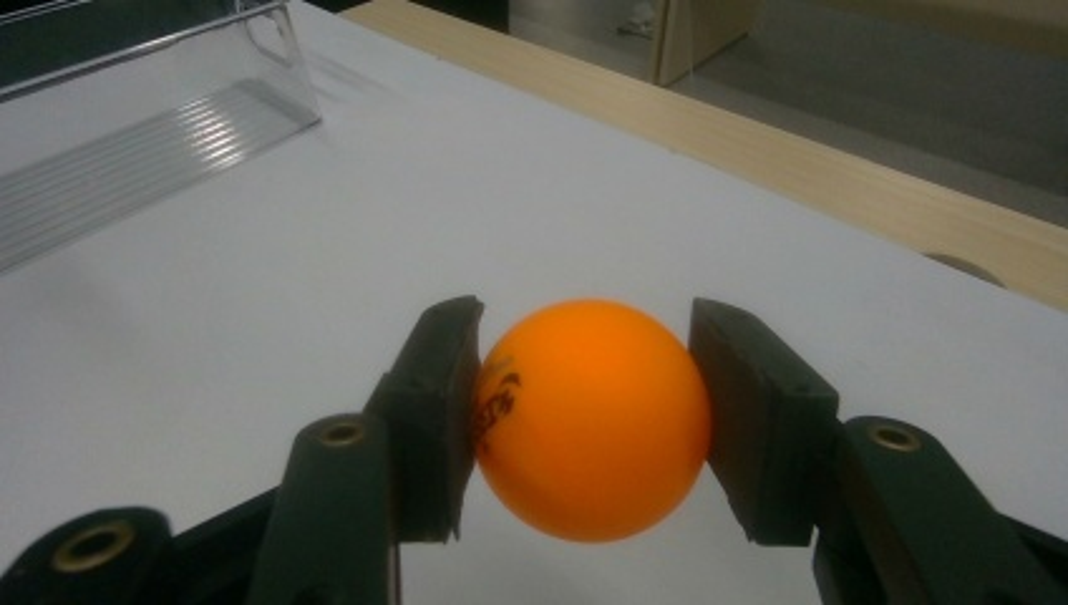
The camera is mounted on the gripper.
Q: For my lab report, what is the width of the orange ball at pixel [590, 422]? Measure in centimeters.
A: 3.5 cm.
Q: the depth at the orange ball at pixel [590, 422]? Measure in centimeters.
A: 7.4 cm.
